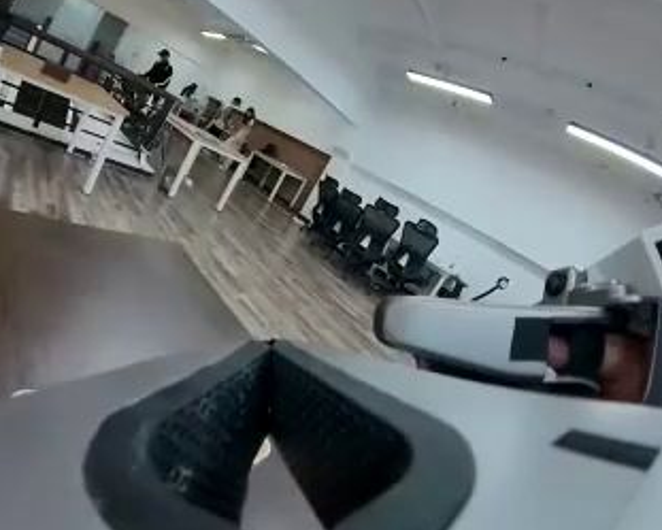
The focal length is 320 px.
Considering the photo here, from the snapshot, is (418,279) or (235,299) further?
(418,279)

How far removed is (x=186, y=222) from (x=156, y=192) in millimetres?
595

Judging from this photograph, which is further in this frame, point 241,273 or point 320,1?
point 320,1

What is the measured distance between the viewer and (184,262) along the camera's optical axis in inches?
25.66

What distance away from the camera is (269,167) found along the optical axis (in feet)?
20.093

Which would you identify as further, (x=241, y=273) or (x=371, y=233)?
(x=371, y=233)

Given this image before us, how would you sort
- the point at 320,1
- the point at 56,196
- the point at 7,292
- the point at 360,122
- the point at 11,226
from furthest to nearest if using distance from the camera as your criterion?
the point at 360,122 → the point at 320,1 → the point at 56,196 → the point at 11,226 → the point at 7,292

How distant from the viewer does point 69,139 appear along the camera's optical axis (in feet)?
7.701

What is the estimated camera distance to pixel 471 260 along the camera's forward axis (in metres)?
4.756

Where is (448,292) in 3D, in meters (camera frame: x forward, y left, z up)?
(4.535, -1.612, -0.410)

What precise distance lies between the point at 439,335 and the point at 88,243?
0.580m

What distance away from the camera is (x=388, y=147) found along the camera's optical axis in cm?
531.9

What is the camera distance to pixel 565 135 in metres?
3.811

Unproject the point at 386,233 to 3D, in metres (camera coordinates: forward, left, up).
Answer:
(3.982, -0.681, 0.378)

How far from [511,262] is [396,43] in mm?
3608

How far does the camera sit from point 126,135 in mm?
3679

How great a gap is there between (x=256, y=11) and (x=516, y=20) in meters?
2.927

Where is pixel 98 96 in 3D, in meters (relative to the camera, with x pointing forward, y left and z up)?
(1.791, 1.737, 1.215)

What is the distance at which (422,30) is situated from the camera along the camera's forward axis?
3.517 metres

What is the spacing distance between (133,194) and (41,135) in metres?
1.136

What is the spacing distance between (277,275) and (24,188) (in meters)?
2.185

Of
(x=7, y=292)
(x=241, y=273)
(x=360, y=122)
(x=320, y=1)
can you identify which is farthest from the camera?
(x=360, y=122)

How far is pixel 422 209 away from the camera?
5.069 metres
